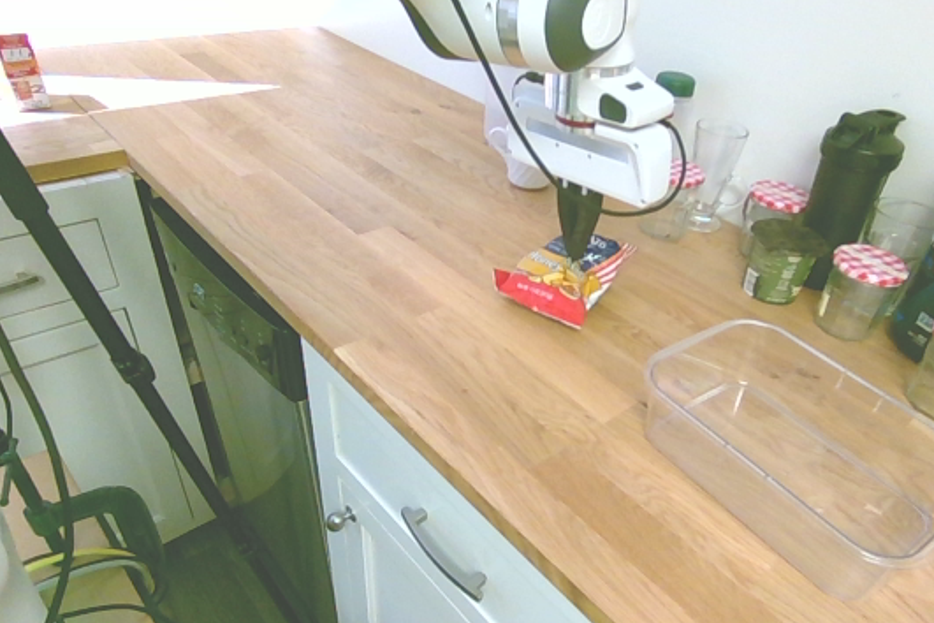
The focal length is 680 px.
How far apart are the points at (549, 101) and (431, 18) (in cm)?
14.3
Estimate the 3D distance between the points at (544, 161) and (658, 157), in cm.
14.2
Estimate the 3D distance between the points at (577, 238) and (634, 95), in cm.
17.8
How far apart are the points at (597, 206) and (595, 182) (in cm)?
4.6
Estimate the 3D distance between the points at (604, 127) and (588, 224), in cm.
12.5
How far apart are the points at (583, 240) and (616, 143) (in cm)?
12.9
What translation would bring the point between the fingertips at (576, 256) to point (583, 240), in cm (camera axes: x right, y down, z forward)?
0.6, -1.4, -2.9
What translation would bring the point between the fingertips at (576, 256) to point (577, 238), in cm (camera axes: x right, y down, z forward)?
0.0, -1.6, -2.9
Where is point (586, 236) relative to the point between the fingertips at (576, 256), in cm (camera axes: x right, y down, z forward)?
1.0, -1.8, -2.8
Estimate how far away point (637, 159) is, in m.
0.647
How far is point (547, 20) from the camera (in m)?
0.528
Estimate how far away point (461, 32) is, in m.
0.577
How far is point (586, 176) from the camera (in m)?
0.709
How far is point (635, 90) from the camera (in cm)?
64.0
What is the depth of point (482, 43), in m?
0.575
